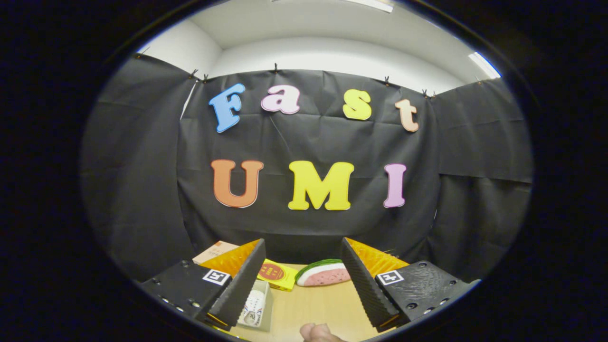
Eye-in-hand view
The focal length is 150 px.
Prompt: If I'm looking through this camera, how far away is the point at x=415, y=234 (inches)?
Response: 32.6 inches

Prompt: Which is more close to camera, the watermelon slice located at x=323, y=274 or the point at x=251, y=92?
Response: the watermelon slice located at x=323, y=274

Prompt: distance camera the point at x=284, y=93
Use inches.
Response: 31.5 inches

Prompt: The point at x=267, y=69 — depth (inches)?
Response: 32.3 inches

Prompt: What is the depth value of the point at x=305, y=210 (inches)?
Response: 31.7 inches

Prompt: How much distance separates the camera from the point at x=394, y=114 (inches)?
Response: 32.7 inches

Prompt: Estimate how far from the lens the point at x=232, y=213 is. Use inches.
Response: 30.8 inches

Prompt: Calculate the distance from the point at x=232, y=213 to the watermelon slice located at x=323, y=274. Use inches.
Response: 24.3 inches

